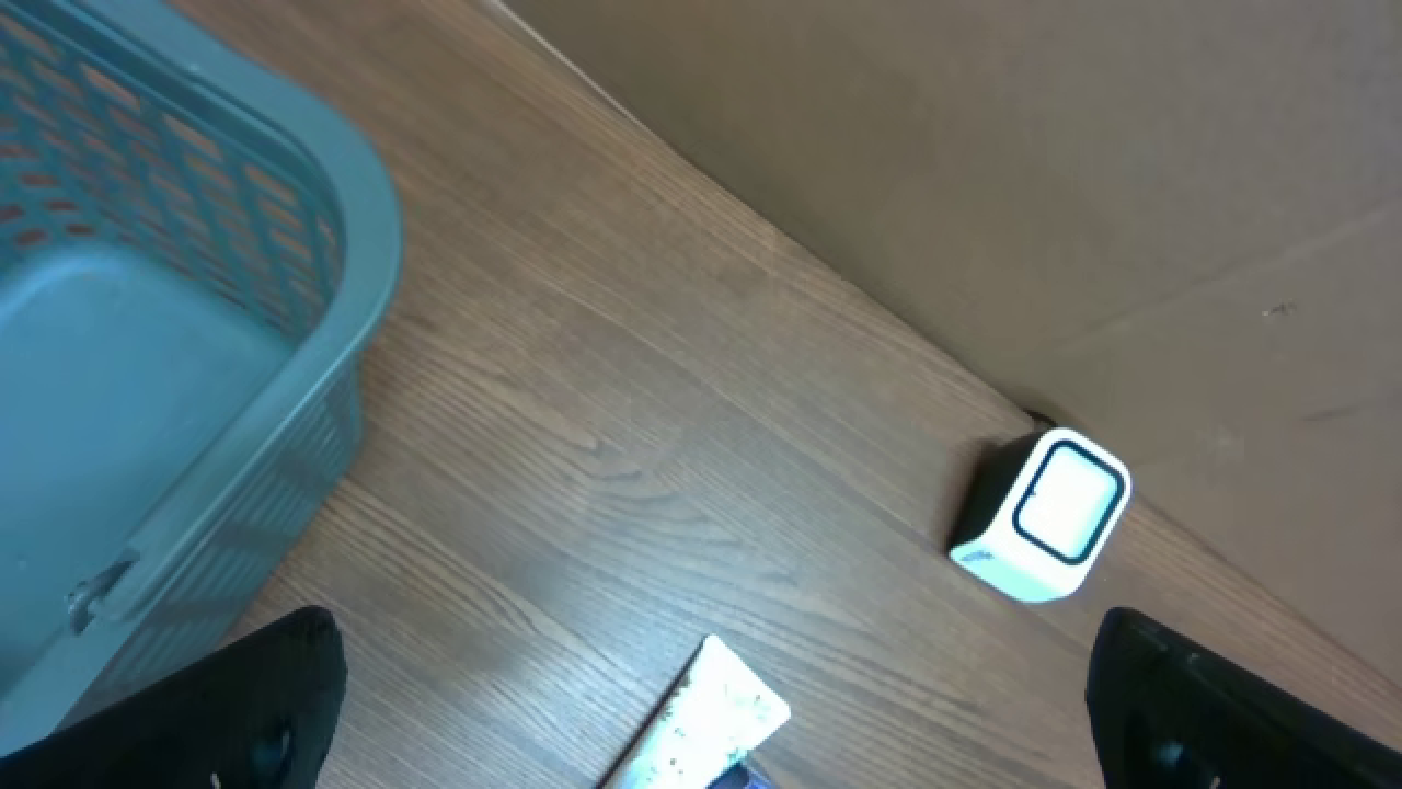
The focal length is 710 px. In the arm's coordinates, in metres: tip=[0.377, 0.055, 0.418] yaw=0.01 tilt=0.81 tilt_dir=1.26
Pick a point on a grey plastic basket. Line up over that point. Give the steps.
Grey plastic basket: pixel (202, 209)
Spot straight below the gripper: (503, 624)
Error right in the image ≈ -0.171 m
Error up in the image ≈ 0.196 m
Image right, in the arm's axes = (cos(yaw), sin(yaw)) = (cos(0.01), sin(0.01)) = (1.000, 0.010)
Image up, in the arm's axes = (-sin(yaw), cos(yaw)) = (-0.010, 1.000)
Move = error right * image right + error up * image up = -0.171 * (1.000, 0.010) + 0.196 * (-0.010, 1.000) = (-0.173, 0.194) m
Target = tip + move = (0.377, 0.055) + (-0.173, 0.194) = (0.204, 0.249) m
Distance to move = sqrt((-0.173)^2 + 0.194^2) = 0.260 m
Lined up already (within 0.02 m)? 0.260 >= 0.02, so no
